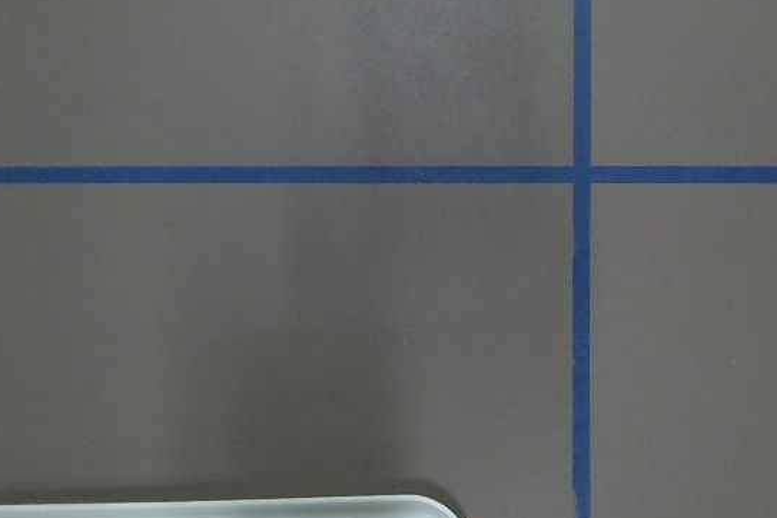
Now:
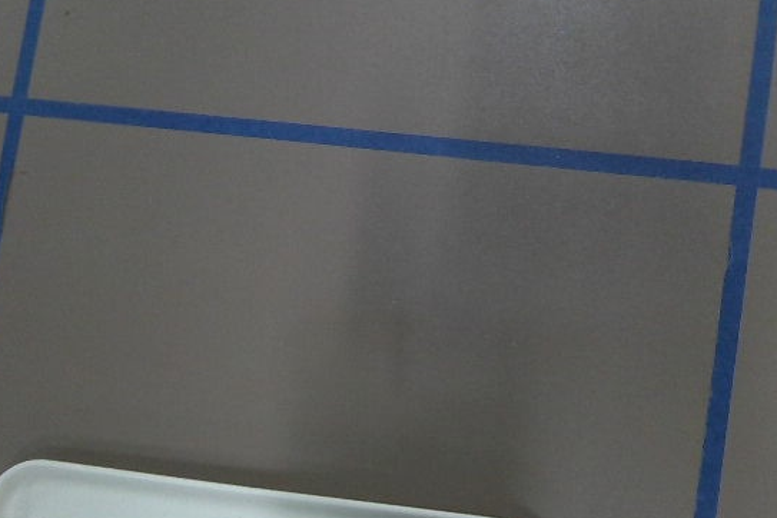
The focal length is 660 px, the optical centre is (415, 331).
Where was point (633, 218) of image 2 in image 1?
[491, 220]
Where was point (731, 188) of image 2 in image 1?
[569, 186]
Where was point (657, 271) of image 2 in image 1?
[517, 263]
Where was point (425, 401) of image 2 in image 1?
[333, 402]
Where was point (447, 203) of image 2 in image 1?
[330, 225]
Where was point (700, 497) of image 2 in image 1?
[575, 450]
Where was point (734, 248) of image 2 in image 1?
[578, 236]
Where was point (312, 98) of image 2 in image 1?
[195, 141]
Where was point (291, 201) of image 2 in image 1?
[188, 237]
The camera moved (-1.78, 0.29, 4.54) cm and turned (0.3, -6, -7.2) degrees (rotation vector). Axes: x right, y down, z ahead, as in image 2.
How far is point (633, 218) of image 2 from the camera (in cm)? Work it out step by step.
In image 1: (491, 220)
Lens distortion: small
Corrected for the turn = (491, 220) rotated by (-0.3, 6, 7.2) degrees = (575, 236)
Parallax in x = 575 - 633 = -58 px
Pixels from centre = 575 - 415 = 160 px
Depth = (focal length · move right - pixels from centre · move ahead) / parallax = (660 · (-1.78) - 160 · 4.54) / (-58) = (-1174.8 - 726.4) / (-58) = -1901.2 / (-58) = 32.8 cm
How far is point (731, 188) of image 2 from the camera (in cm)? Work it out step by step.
In image 1: (569, 186)
Lens distortion: small
Corrected for the turn = (569, 186) rotated by (-0.3, 6, 7.2) degrees = (661, 211)
Parallax in x = 661 - 731 = -70 px
Pixels from centre = 661 - 415 = 246 px
Depth = (focal length · move right - pixels from centre · move ahead) / parallax = (660 · (-1.78) - 246 · 4.54) / (-70) = (-1174.8 - 1116.84) / (-70) = -2291.64 / (-70) = 32.7 cm
